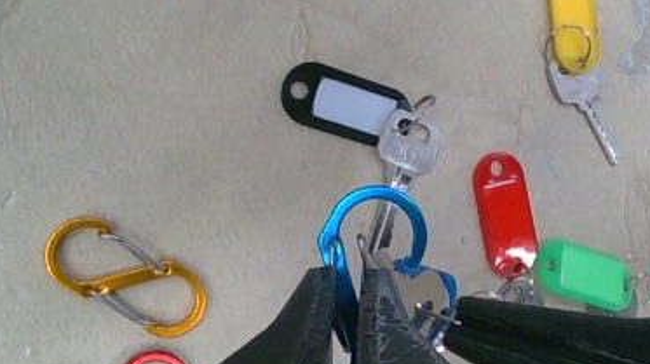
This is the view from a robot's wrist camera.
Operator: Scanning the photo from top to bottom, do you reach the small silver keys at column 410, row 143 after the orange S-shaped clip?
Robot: No
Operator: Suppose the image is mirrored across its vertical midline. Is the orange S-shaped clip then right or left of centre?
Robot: Right
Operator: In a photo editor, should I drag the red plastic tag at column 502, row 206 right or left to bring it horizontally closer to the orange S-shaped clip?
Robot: Left
